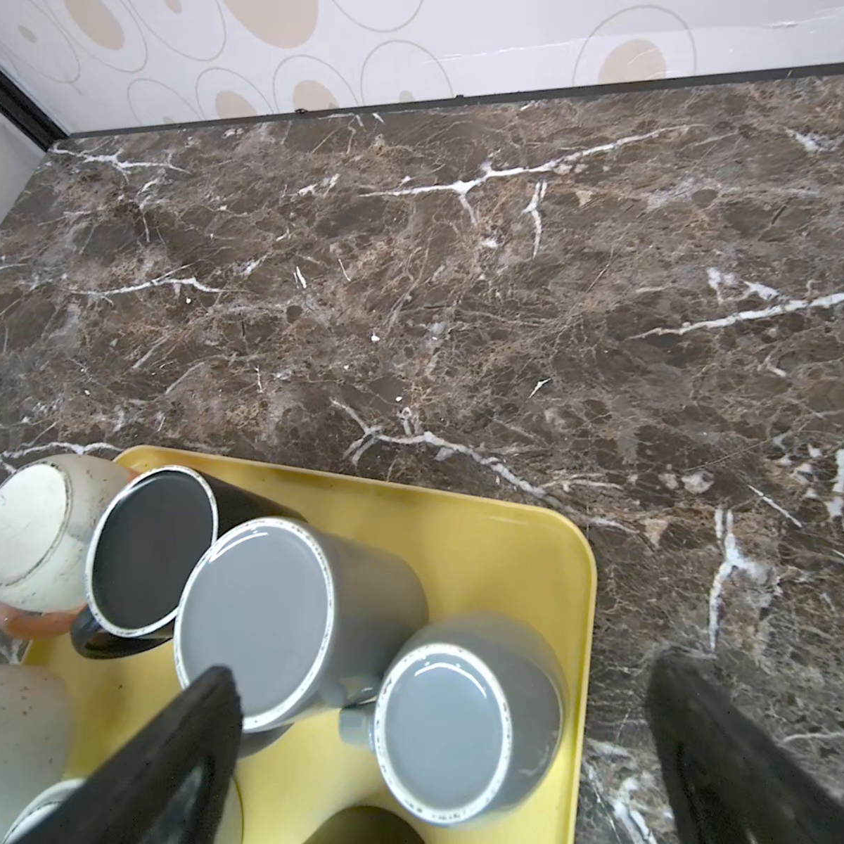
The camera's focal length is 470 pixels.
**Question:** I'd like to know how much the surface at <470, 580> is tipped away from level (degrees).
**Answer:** 1°

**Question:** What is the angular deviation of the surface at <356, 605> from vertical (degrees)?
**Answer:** 1°

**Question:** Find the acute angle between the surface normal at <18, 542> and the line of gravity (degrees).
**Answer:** 2°

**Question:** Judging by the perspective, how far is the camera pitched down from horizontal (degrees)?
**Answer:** 61°

